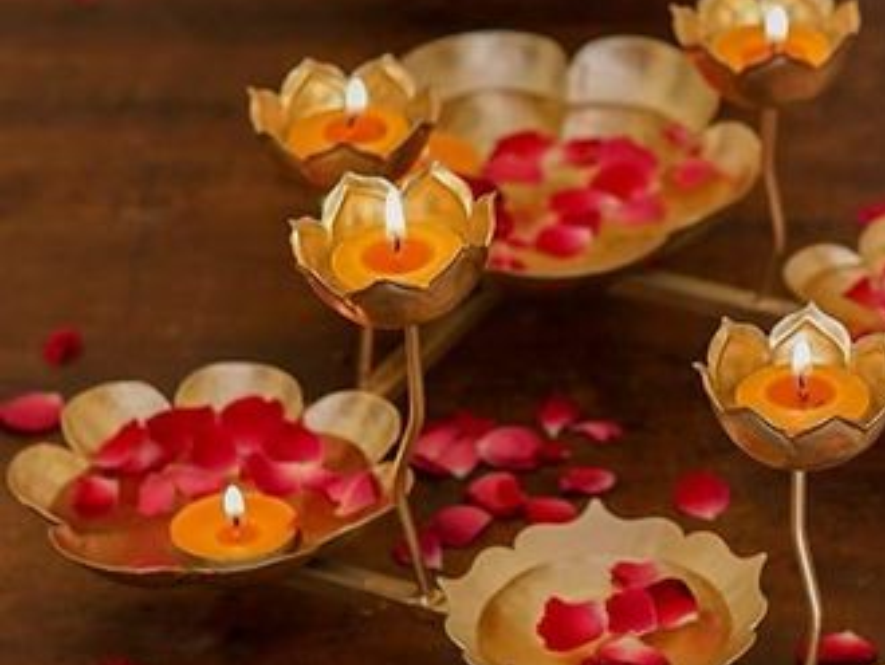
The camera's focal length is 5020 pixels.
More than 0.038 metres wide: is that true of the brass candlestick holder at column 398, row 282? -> yes
